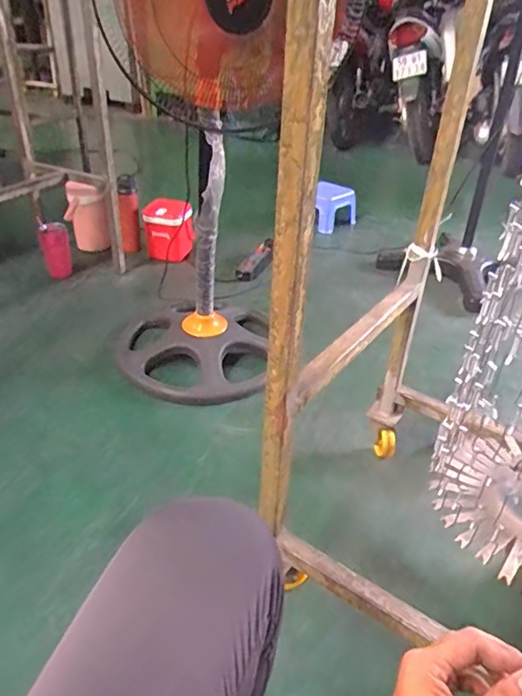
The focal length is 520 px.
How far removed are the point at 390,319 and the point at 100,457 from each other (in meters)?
0.670

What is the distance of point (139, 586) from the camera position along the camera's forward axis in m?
0.378

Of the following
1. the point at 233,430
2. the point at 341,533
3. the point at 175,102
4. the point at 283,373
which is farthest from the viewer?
the point at 233,430

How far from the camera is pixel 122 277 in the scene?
179.9 centimetres

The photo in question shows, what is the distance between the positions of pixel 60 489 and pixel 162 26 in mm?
908

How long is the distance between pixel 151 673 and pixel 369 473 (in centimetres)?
81.8

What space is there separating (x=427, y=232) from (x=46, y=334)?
1058 millimetres

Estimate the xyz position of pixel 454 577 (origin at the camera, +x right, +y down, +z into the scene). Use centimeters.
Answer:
(34.3, 40.6, 92.1)

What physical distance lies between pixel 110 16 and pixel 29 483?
89.2 cm

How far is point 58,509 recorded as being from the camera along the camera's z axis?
0.995 meters

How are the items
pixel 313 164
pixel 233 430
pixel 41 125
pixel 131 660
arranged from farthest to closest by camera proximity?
pixel 41 125 → pixel 233 430 → pixel 313 164 → pixel 131 660

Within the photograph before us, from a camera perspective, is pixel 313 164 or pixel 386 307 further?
pixel 386 307

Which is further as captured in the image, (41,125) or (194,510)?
(41,125)

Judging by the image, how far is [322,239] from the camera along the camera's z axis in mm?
2054

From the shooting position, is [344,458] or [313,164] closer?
[313,164]

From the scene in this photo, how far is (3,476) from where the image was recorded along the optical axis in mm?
1080

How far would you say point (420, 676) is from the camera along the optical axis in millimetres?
371

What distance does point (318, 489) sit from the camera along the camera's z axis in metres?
1.053

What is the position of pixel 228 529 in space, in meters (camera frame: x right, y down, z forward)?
(-0.024, 0.136, 0.389)

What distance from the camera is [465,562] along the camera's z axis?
93.6cm

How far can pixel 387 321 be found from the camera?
2.812 feet

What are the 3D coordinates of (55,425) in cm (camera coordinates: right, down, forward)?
(-46.5, 17.6, 117.8)

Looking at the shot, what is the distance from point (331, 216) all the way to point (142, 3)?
1346 millimetres
